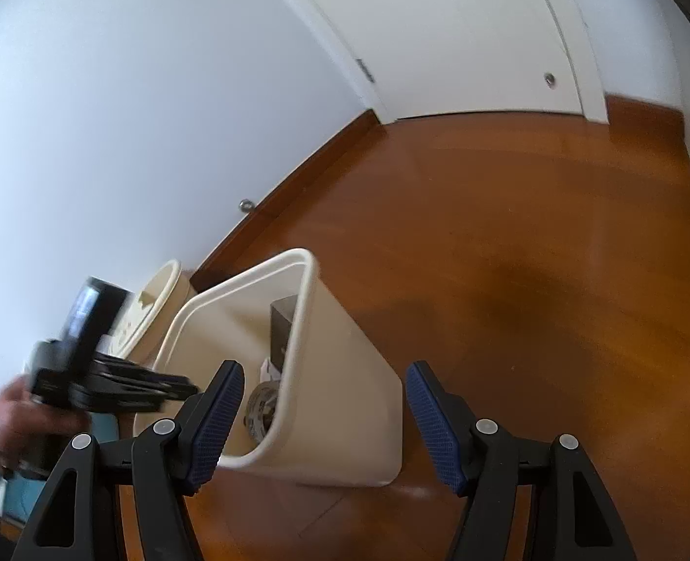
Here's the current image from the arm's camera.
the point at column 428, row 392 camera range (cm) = 9.6
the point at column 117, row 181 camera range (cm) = 71.8
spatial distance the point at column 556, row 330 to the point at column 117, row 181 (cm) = 114.4
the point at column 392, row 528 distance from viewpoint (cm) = 27.1
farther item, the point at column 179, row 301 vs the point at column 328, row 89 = point at column 328, row 89
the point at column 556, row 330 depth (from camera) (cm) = 32.9
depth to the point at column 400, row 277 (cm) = 55.7
